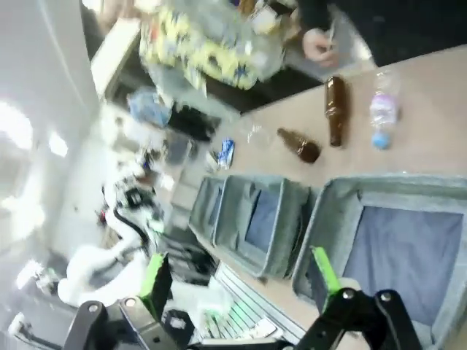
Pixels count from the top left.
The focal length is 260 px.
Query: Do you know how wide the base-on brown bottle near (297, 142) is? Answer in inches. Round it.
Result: 2 inches
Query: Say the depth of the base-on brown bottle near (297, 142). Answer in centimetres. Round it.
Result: 64 centimetres
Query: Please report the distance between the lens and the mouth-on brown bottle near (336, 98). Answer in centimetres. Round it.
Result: 56 centimetres
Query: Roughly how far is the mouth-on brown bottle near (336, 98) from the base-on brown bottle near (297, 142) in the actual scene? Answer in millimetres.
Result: 149 millimetres
